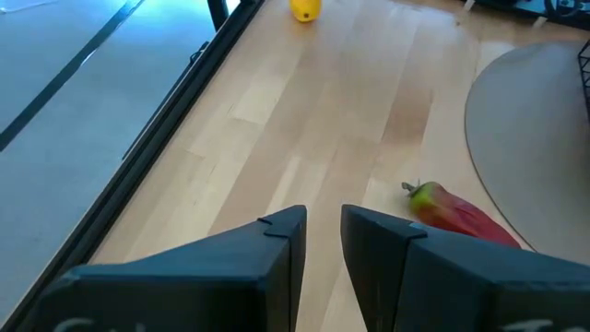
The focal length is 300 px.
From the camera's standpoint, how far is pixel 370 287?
7.8 centimetres

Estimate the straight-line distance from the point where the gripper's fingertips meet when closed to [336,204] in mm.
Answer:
229

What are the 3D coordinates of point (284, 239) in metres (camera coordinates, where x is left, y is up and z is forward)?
(0.003, -0.016, 0.066)

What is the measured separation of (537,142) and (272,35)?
39.1 cm

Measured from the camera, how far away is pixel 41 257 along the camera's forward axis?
1.072 m

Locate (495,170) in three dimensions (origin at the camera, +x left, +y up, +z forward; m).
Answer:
(-0.236, -0.002, 0.353)

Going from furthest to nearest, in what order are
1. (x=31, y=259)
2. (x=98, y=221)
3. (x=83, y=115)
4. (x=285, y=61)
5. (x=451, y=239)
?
(x=83, y=115) > (x=31, y=259) > (x=285, y=61) > (x=98, y=221) > (x=451, y=239)

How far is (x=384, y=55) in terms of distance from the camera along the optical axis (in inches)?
17.36

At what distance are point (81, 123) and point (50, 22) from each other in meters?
0.784

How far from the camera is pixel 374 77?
0.422 metres

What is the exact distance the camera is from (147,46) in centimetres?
158.9

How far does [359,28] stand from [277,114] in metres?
0.210

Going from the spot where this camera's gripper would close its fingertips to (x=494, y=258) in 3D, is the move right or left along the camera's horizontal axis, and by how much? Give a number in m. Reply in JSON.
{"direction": "right", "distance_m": 0.025}

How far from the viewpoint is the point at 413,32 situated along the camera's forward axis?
0.464m

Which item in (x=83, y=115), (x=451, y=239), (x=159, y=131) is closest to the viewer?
(x=451, y=239)

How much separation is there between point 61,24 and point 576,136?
2240 mm

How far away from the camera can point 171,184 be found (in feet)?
1.124

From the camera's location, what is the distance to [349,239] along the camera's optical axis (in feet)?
0.314

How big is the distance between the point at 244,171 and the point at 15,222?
1301 mm

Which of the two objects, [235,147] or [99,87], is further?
[99,87]

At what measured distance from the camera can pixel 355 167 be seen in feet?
1.171

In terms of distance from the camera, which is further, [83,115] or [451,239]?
[83,115]

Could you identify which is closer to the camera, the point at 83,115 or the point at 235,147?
the point at 235,147

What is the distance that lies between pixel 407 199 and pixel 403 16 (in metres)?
0.321

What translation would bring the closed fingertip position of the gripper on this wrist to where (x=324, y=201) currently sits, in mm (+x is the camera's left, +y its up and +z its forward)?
(-20, -18, 227)

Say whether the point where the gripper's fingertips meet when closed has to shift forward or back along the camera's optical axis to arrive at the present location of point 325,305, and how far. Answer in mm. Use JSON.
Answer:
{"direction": "forward", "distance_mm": 177}

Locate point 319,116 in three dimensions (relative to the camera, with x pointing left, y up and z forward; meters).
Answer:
(-0.029, 0.068, 0.390)
